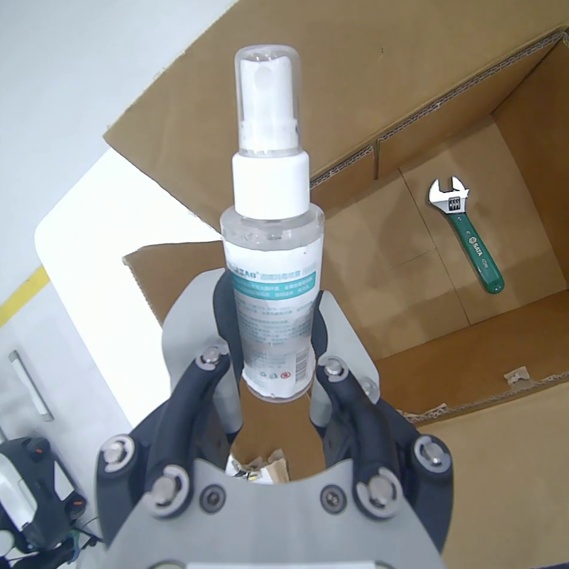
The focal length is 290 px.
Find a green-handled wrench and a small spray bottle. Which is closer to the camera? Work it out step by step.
Green-handled wrench: at (451, 203), depth ≈ 33.3 cm
Small spray bottle: at (272, 231), depth ≈ 9.8 cm
Comparison: 9.8 < 33.3
Closer: small spray bottle
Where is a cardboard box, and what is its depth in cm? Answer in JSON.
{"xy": [425, 81], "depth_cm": 18.3}
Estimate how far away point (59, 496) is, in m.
1.635
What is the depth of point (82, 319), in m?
0.578
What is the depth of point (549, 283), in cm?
32.4
